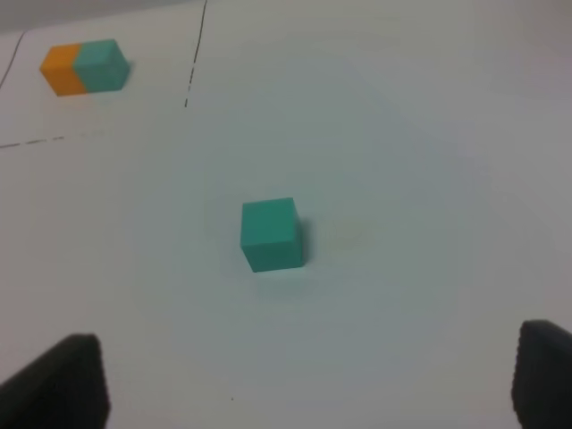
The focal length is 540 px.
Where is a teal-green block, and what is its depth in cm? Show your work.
Pixel: (271, 233)
Endpoints: (267, 200), (275, 269)
Apparent span = √((275 − 267)² + (269 − 200)²) = 69 px
Physical span ≈ 5.6 cm
Distance from the camera = focal length × physical span ÷ apparent span = 540 × 5.6 ÷ 69 = 43.8 cm
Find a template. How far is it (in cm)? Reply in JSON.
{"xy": [84, 67], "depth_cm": 60.6}
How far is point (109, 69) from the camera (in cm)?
60.6
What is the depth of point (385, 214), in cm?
45.6
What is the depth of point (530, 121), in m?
0.49
